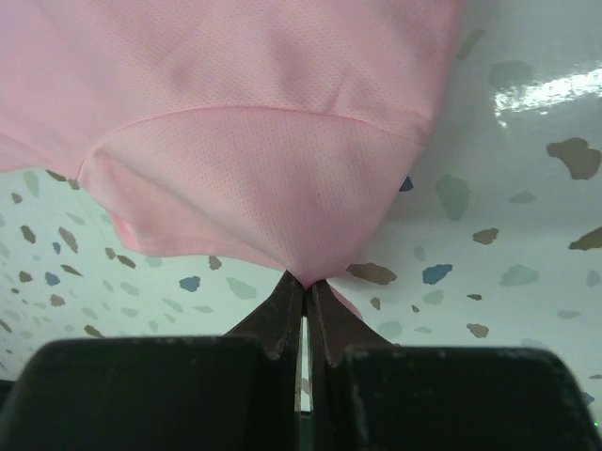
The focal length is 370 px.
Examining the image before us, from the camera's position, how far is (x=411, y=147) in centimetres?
13.5

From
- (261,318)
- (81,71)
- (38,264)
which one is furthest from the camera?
(38,264)

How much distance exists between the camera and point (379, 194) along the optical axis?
140mm

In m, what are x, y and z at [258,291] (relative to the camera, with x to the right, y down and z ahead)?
(-0.030, 0.036, 0.219)

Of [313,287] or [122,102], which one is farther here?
[122,102]

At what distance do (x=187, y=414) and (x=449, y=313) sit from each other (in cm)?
17.5

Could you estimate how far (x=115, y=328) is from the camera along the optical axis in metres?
0.295

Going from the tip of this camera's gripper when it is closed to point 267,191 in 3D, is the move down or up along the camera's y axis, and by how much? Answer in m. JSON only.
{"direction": "up", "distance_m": 0.033}

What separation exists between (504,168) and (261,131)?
9.3 centimetres

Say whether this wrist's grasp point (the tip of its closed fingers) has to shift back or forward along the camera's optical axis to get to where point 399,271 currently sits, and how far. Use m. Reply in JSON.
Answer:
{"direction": "forward", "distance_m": 0.030}

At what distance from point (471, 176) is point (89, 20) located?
161 millimetres

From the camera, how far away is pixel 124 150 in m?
0.161

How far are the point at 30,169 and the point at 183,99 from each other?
0.146 metres

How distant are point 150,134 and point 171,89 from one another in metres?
0.021

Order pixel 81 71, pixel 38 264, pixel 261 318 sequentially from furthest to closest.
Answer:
pixel 38 264
pixel 81 71
pixel 261 318

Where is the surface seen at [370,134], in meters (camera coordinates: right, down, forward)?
(0.022, -0.034, 0.132)

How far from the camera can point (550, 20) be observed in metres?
0.113

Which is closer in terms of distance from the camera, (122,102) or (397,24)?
(397,24)

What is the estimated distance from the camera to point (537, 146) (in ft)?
0.433

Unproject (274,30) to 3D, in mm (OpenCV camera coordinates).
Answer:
(-12, -69, 127)

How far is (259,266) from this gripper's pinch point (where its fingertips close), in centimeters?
6.4

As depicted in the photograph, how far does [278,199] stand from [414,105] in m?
0.058

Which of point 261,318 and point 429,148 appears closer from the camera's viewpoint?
point 261,318

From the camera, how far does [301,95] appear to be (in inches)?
5.22

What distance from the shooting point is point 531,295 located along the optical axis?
0.538 feet

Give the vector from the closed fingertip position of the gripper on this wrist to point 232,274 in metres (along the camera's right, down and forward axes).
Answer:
(-0.043, 0.008, 0.068)

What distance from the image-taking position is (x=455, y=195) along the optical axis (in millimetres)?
151
